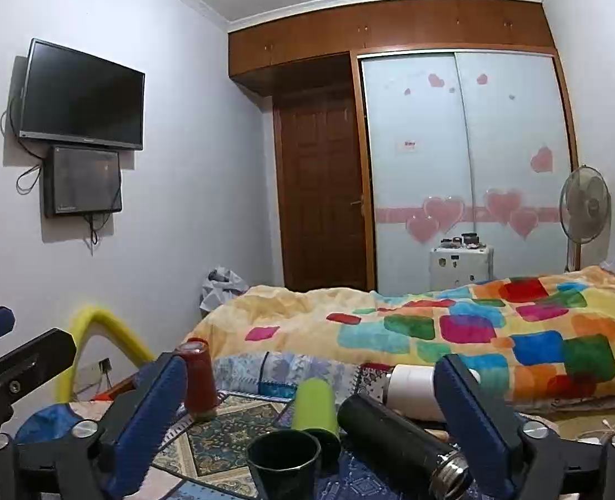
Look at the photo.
[request] How far is the spot at pixel column 422, row 53 to the spot at pixel column 543, row 227? (Unit: feet) A rough figure will do. Spell it out.
[reply] Five feet
[request] What is the true 3D distance from the spot at pixel column 91, row 320 to the spot at pixel column 449, row 303? (Unit: feet) A rough figure will do. Spell it out.
[reply] Five feet
[request] So how far away from us is the spot at pixel column 422, row 53 in this picture? (Unit: feet) A rough figure will do. Spell it out.
[reply] Seven feet
[request] Tell me the distance from the viewpoint to the spot at pixel column 543, row 227. (Unit: feet) A rough figure will do. Spell it out.
[reply] Six feet
[request] Can you tell how much farther the camera is from the spot at pixel column 269, row 140 than from the spot at pixel column 449, row 303? (Unit: feet) A rough figure will do. Spell it out.
[reply] Seven feet
[request] What's the camera depth reading for the spot at pixel column 91, row 320? (Unit: feet) A rough figure will do. Spell it out.
[reply] Four feet
[request] I'd like to know the distance between the spot at pixel column 269, row 140 and the spot at pixel column 88, row 52. (Unit: feet) A rough figure will do. Spell it out.
[reply] Seven feet
[request] Hey, which is nearer the camera, the spot at pixel column 209, row 20 or the spot at pixel column 88, row 52?
[reply] The spot at pixel column 88, row 52
